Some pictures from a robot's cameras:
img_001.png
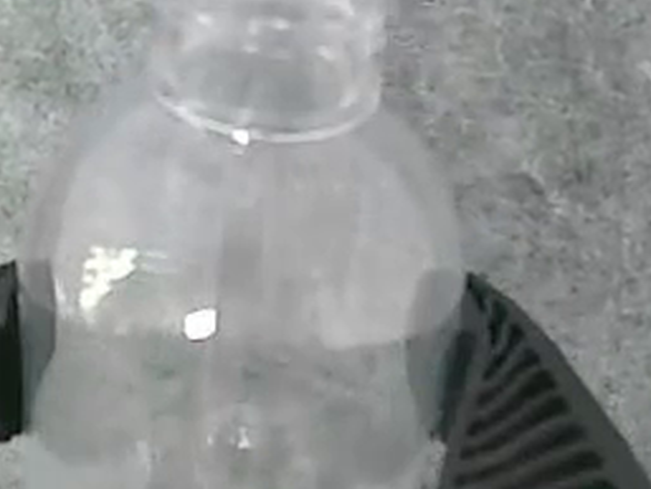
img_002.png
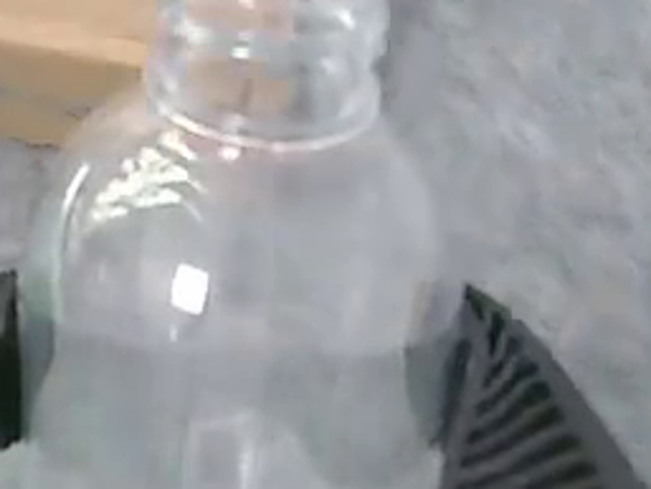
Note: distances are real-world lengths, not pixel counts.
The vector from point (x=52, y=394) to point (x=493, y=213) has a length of 165 mm.
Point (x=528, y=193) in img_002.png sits 277 mm from the camera.
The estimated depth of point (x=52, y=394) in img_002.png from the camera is 126 mm.
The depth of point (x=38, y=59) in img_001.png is 216 mm.
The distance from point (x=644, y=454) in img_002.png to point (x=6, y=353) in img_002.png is 174 mm.
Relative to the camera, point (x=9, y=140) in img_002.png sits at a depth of 261 mm.
